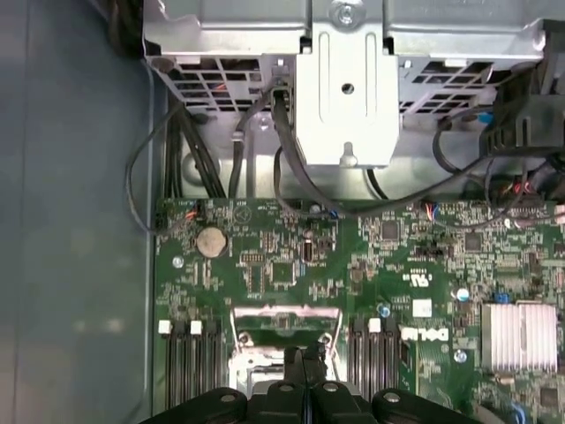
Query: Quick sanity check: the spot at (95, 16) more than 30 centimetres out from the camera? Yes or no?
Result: no
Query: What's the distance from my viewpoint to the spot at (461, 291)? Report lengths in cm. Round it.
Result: 23
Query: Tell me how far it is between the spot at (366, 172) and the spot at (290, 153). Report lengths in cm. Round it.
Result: 11
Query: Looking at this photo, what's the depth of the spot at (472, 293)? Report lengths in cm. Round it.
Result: 24
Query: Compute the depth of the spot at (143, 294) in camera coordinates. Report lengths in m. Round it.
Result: 0.23
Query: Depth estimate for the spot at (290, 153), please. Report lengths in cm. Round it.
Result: 17
